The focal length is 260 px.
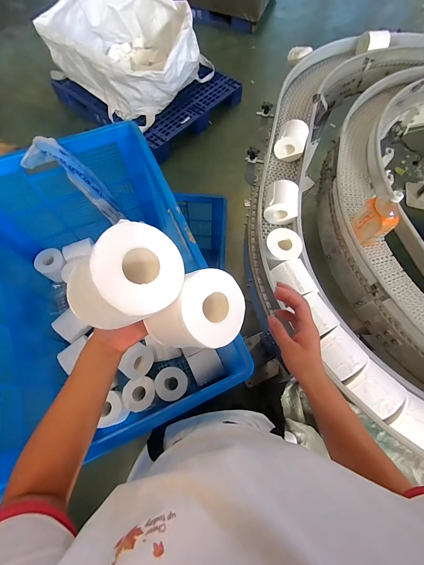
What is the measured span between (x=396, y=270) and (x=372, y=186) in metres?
0.356

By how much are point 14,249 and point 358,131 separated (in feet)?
4.686

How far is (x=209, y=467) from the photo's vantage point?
10.49 inches

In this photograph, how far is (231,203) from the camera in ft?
6.670

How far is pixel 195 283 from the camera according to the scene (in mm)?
327

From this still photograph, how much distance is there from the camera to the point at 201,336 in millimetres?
321

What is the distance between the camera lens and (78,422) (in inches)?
14.23

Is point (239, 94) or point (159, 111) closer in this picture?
point (159, 111)

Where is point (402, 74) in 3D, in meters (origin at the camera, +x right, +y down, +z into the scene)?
(0.837, -0.916, 1.157)

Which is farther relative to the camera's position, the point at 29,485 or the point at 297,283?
the point at 297,283

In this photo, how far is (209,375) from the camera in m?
0.899

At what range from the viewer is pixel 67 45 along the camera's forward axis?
73.22 inches

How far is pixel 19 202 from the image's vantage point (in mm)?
900

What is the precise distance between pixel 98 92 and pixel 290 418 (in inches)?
98.83

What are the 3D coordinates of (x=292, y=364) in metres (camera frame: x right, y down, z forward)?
(0.114, 0.117, 0.374)

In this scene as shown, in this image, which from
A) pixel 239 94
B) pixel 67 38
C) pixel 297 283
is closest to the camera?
pixel 297 283

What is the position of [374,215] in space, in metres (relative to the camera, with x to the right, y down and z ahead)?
(0.499, -0.205, 0.810)

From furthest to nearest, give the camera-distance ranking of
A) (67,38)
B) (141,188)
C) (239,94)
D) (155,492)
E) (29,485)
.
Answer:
(239,94) > (67,38) > (141,188) > (29,485) > (155,492)

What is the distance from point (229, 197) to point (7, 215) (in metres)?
1.451

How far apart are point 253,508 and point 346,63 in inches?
66.30

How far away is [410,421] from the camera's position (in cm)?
61.3

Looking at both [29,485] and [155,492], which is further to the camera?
[29,485]

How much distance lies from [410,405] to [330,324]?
0.830ft
